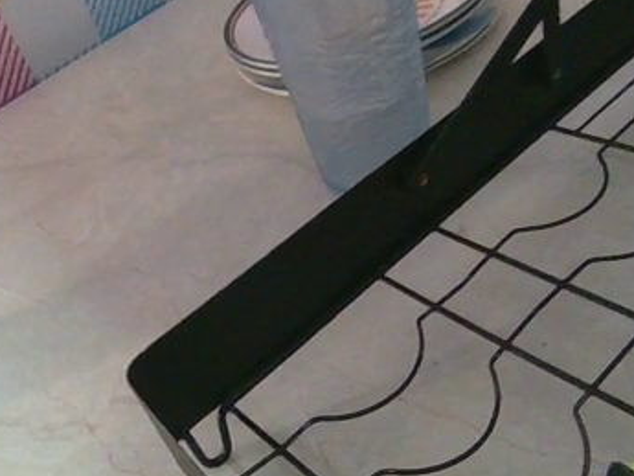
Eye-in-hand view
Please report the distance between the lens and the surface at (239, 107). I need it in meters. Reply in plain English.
About 0.538 m.
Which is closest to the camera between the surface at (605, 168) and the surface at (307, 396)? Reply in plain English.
It's the surface at (307, 396).
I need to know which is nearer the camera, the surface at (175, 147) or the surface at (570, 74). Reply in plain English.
Going with the surface at (570, 74).
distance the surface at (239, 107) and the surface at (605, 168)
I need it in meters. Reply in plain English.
Estimated: 0.266 m.
